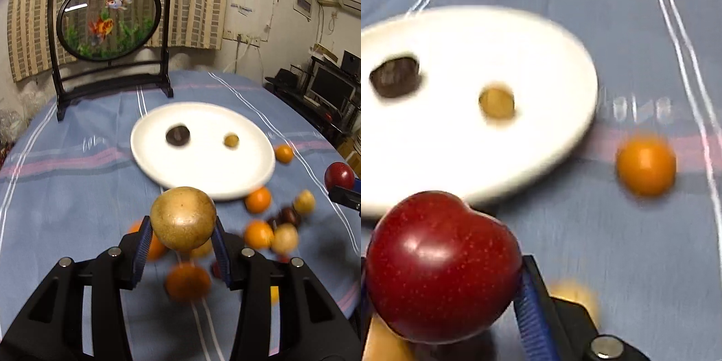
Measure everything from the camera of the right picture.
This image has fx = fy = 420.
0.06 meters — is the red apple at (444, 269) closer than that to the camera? no
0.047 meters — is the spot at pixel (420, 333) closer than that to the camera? no
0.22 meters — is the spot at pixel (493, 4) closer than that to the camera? no
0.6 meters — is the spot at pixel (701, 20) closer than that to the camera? yes
